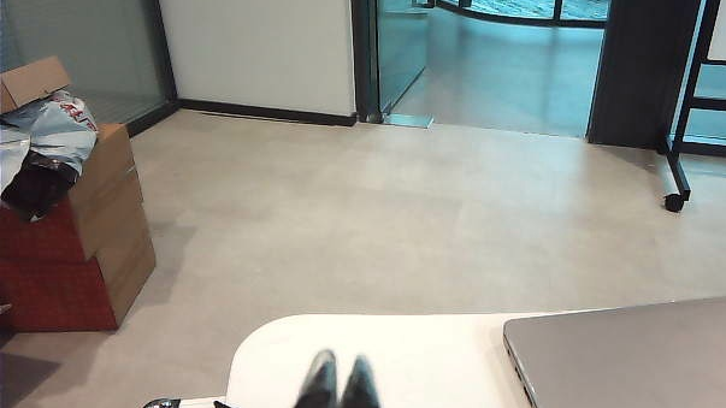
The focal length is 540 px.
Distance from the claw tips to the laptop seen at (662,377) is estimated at 35.1 centimetres.
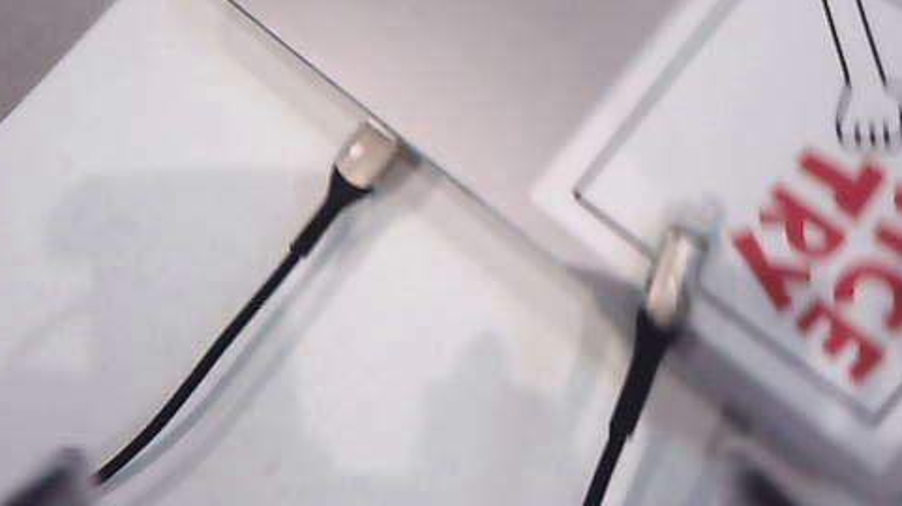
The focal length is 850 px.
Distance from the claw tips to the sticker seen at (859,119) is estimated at 13.0 centimetres.
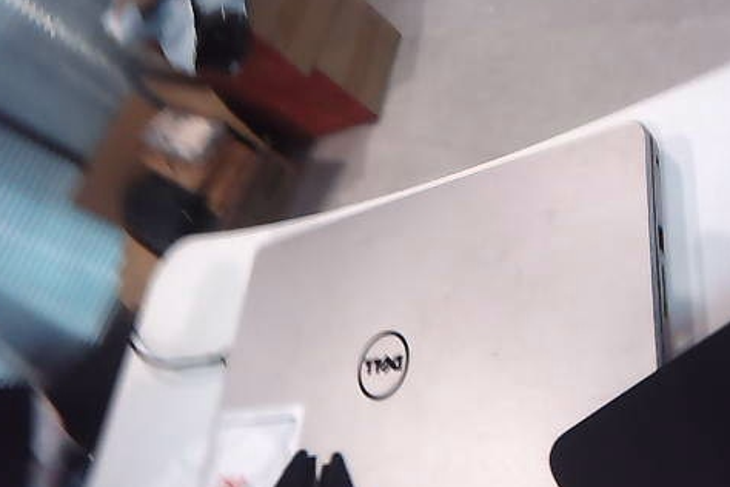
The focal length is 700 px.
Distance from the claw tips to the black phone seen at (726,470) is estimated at 21.3 centimetres.
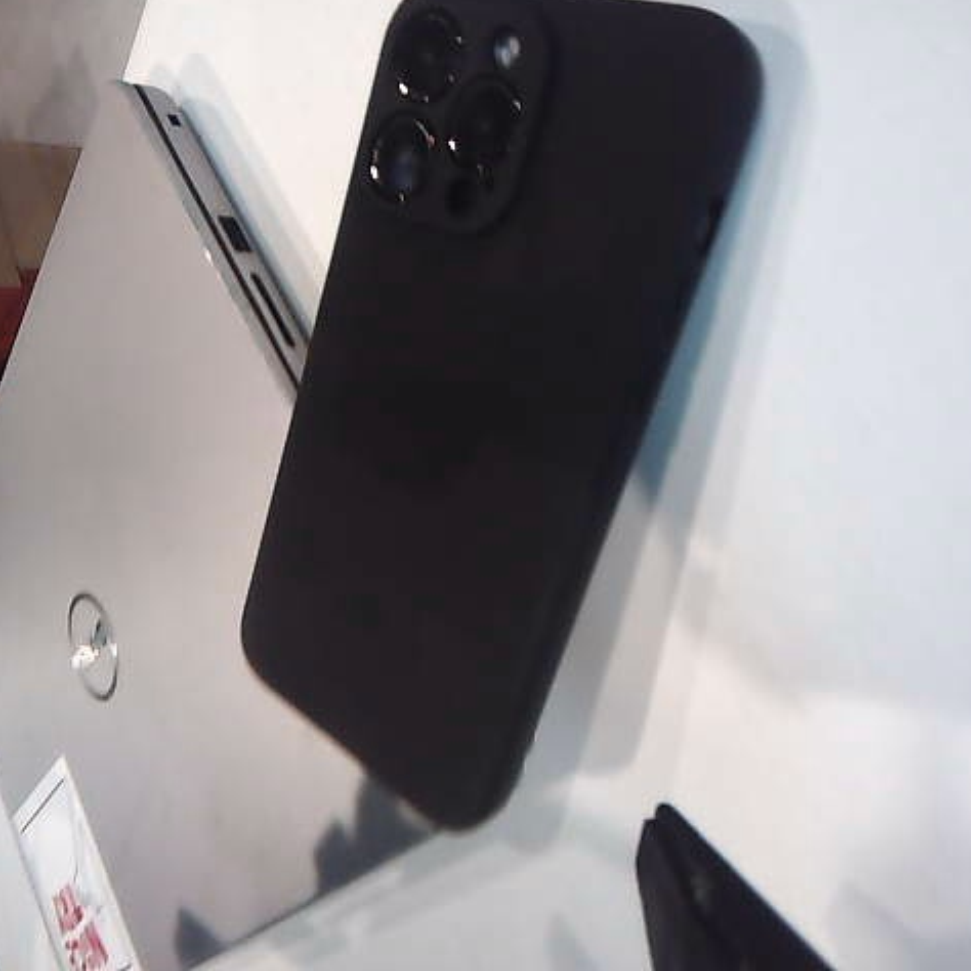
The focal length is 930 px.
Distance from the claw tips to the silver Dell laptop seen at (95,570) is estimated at 25.7 centimetres.
